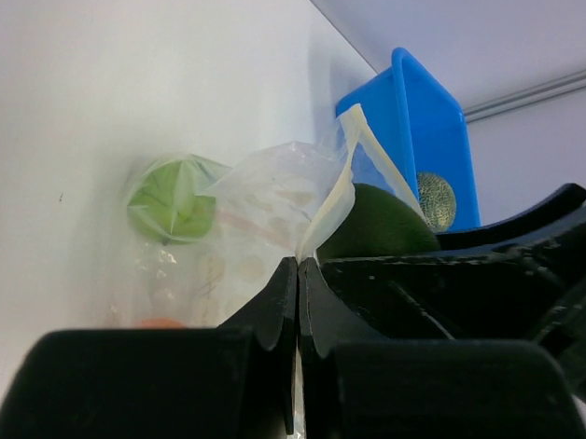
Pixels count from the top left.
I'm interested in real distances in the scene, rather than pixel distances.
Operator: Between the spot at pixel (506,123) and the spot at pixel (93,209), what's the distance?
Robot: 88.1 cm
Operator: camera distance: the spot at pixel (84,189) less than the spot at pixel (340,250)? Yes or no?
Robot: no
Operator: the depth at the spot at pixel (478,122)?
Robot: 87.9 cm
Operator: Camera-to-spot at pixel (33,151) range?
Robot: 26.0 cm
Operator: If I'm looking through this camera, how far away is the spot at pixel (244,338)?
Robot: 3.8 cm
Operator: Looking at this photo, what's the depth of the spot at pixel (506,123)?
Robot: 83.6 cm
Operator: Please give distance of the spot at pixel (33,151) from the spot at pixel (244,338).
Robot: 29.4 cm
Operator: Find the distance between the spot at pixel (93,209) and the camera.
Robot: 28.5 cm
